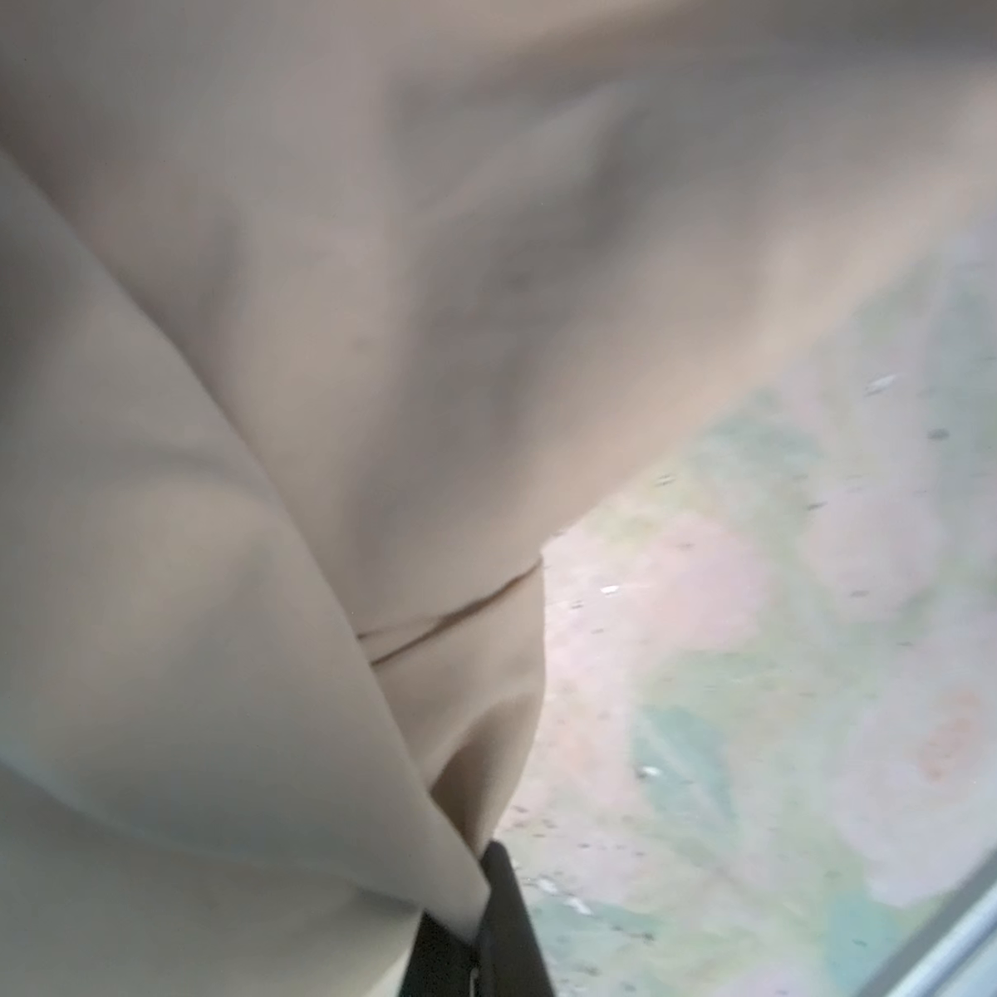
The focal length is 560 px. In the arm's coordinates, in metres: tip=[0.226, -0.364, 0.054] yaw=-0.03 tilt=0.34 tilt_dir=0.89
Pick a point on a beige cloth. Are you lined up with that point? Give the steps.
Beige cloth: at (193, 320)
Where the gripper would land: (438, 766)
Gap right in the image ≈ -0.043 m
Gap up in the image ≈ 0.085 m
Image right, in the arm's axes = (cos(yaw), sin(yaw)) = (cos(-0.03), sin(-0.03)) = (1.000, -0.030)
Image up, in the arm's axes = (-sin(yaw), cos(yaw)) = (0.030, 1.000)
Move = gap right · image right + gap up · image up = -0.043 · (1.000, -0.030) + 0.085 · (0.030, 1.000) = (-0.040, 0.086) m
Goal = tip + move = (0.226, -0.364) + (-0.040, 0.086) = (0.186, -0.278) m
Length of the move = √((-0.040)² + 0.086²) = 0.095 m
Lined up (within 0.02 m)? 0.095 ≥ 0.02, so no
